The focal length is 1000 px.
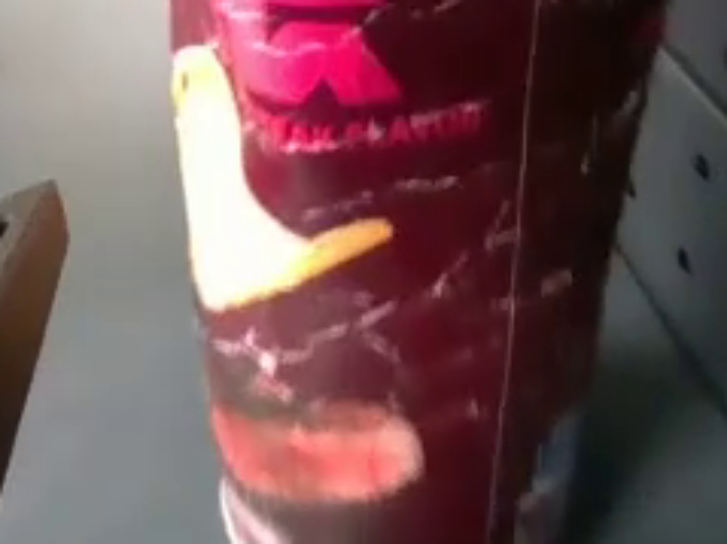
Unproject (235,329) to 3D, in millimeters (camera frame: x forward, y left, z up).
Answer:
(134, 17, -8)

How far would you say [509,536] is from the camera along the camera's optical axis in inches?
6.17

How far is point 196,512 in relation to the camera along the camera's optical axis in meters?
0.198

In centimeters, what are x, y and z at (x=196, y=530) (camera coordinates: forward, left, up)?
(19.5, 3.2, -5.0)

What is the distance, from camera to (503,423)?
0.137 meters

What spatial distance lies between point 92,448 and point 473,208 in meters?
0.128

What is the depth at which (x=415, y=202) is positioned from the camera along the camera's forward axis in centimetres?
11.1

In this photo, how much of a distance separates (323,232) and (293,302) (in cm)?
1.3

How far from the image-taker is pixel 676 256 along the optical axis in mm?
218

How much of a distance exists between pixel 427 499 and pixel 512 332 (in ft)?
0.106

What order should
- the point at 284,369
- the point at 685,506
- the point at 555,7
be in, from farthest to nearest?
the point at 685,506 > the point at 284,369 > the point at 555,7

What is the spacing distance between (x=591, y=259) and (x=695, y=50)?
88 mm

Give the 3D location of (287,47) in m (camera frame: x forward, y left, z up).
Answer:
(0.101, 0.008, 0.023)

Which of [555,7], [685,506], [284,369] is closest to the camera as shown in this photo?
[555,7]

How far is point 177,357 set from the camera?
0.741ft

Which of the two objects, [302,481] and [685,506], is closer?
[302,481]

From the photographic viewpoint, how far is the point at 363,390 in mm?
131

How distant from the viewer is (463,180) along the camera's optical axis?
10.9cm

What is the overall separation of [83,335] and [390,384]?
0.402 ft

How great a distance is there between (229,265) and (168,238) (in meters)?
0.129

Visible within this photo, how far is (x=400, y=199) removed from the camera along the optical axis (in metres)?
0.111

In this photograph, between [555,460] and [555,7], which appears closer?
[555,7]

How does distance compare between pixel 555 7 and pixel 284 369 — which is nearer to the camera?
pixel 555 7
